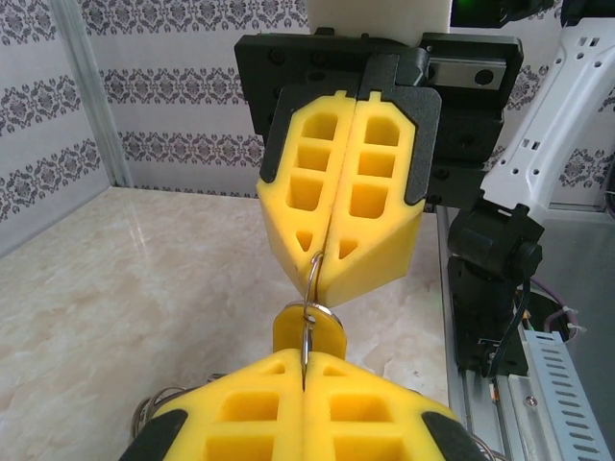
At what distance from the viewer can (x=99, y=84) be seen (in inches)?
31.68

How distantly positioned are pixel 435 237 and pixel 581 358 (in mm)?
262

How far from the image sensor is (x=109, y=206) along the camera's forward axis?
771 mm

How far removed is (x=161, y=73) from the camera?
0.760m

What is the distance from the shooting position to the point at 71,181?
0.801m

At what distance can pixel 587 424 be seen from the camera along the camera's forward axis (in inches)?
13.58

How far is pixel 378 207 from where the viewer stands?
11.4 centimetres

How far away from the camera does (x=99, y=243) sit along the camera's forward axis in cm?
65.5

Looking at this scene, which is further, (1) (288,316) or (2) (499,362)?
(2) (499,362)

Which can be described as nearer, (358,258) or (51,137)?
(358,258)

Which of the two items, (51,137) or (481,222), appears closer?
(481,222)

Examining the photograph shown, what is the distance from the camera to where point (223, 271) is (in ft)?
1.869

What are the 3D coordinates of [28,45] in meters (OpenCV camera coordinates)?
(-0.497, -0.343, 0.682)

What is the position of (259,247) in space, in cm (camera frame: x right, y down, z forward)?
(-6.7, 2.2, 61.9)

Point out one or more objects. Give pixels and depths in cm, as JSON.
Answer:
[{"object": "key", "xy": [327, 335], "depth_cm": 10.2}]

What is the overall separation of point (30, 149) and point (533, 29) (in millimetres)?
885

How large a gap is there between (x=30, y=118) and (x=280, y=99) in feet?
2.554

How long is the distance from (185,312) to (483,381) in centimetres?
36.3
